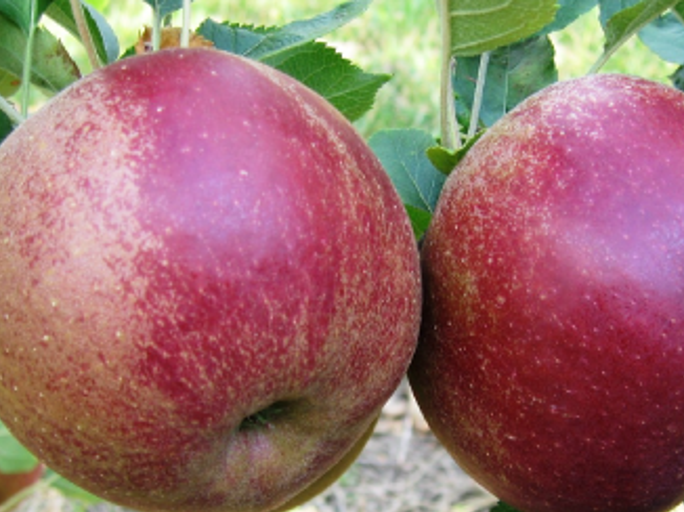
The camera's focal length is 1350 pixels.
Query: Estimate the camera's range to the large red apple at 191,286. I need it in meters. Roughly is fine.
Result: 0.23 m
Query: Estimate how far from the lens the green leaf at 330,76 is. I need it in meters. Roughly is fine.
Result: 0.31 m
